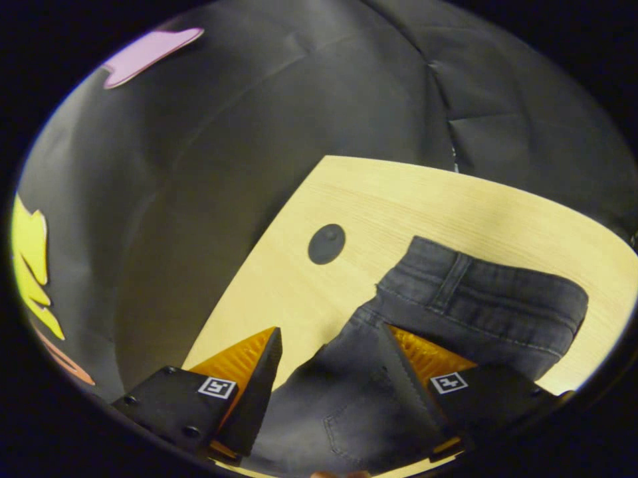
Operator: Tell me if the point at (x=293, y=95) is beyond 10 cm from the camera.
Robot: Yes
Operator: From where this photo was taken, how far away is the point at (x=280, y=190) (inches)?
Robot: 12.7 in
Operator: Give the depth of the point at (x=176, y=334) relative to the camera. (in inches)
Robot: 11.4 in
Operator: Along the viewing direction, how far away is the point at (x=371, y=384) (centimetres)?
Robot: 11.2 cm
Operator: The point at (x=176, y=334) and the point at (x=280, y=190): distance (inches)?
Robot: 13.7 in
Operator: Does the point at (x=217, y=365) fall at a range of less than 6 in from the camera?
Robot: Yes
